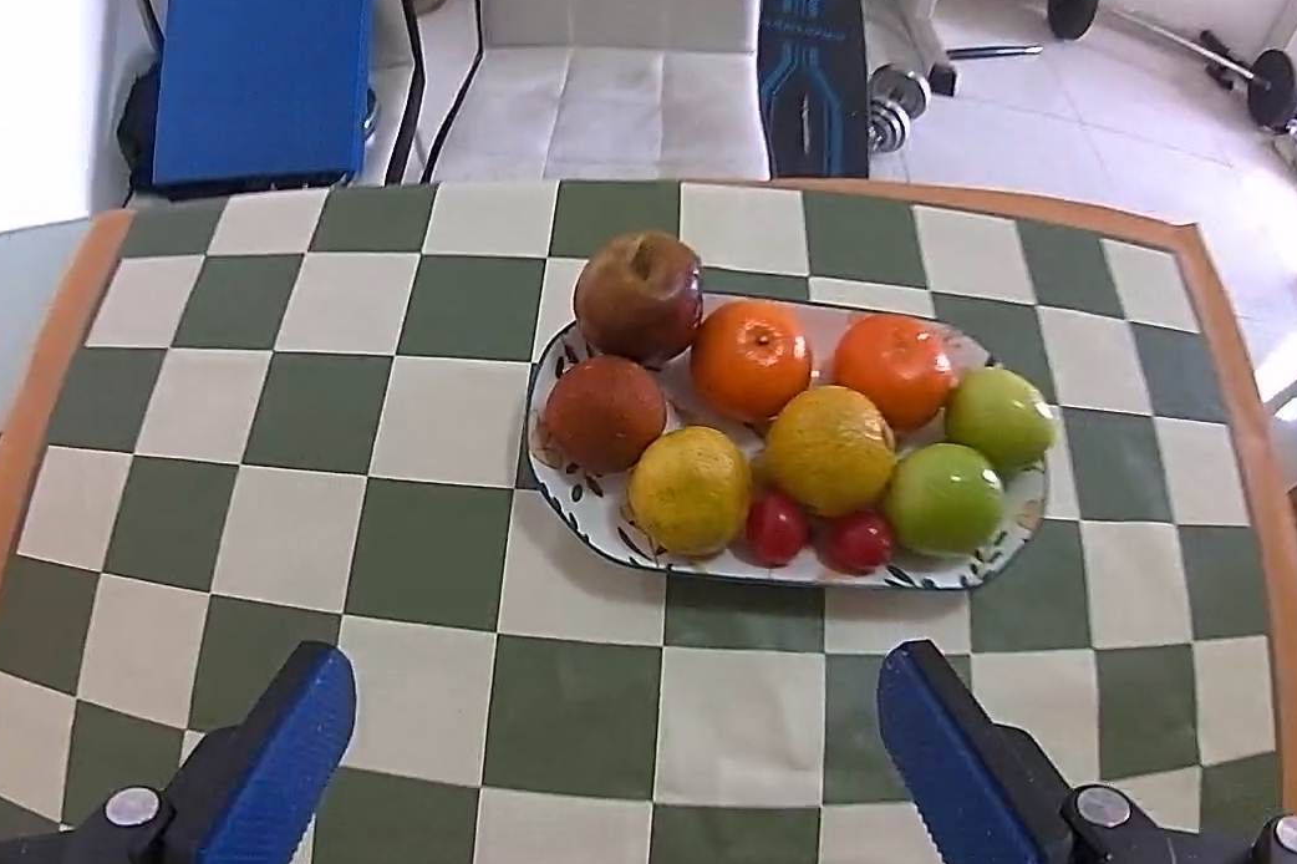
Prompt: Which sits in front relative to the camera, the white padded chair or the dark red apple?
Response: the dark red apple

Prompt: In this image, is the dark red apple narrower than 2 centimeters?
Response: no

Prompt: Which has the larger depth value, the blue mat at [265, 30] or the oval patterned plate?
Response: the blue mat

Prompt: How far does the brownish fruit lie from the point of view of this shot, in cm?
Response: 35.2 centimeters

